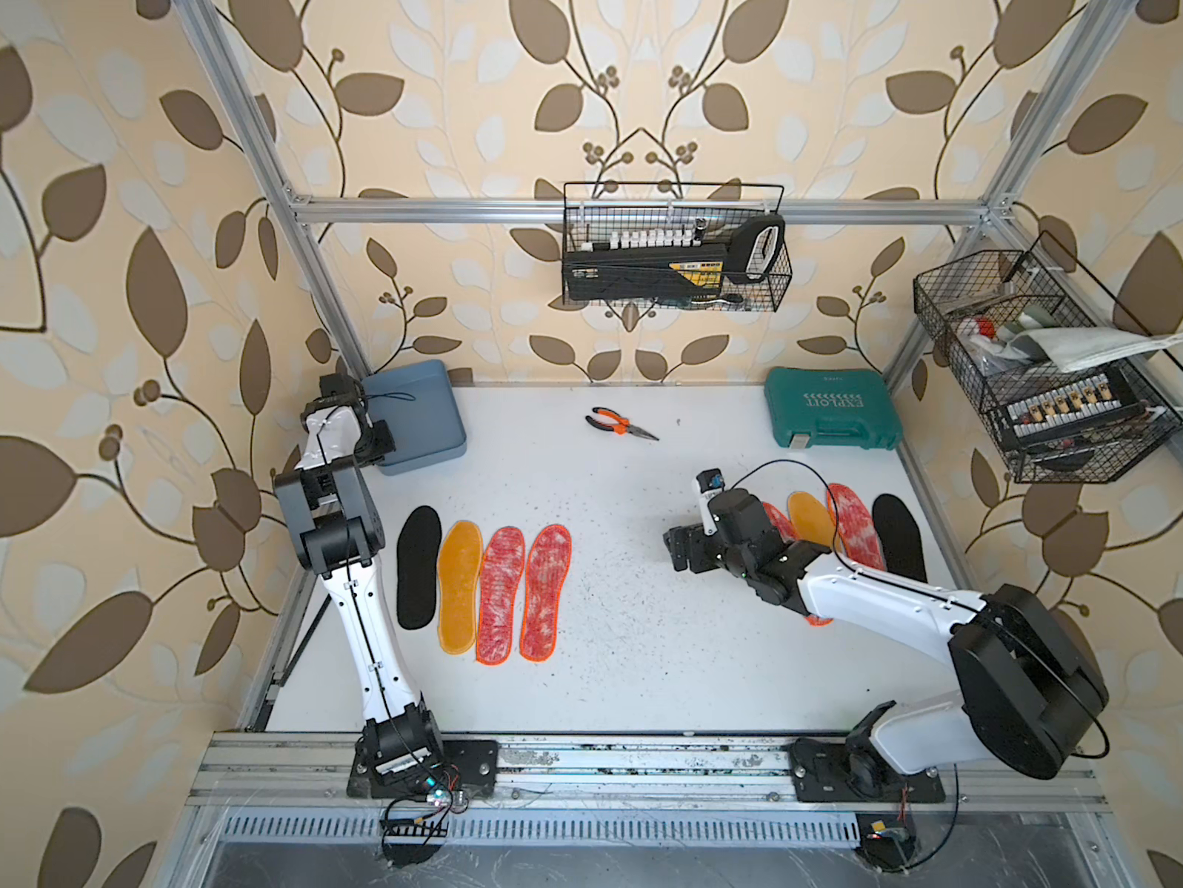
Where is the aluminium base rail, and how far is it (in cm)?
(227, 770), 76.4 cm
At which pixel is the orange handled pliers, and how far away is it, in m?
(622, 426), 1.143 m
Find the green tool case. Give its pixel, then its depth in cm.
(808, 407), 112.9 cm
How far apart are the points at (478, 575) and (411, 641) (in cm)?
14.4
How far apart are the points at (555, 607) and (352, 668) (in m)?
0.336
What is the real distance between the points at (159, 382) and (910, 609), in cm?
89.4
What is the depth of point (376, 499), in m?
1.043
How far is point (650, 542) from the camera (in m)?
0.980
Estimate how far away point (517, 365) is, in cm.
122.4
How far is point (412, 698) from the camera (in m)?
0.664
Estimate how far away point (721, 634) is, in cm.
88.4
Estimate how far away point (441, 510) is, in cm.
103.2
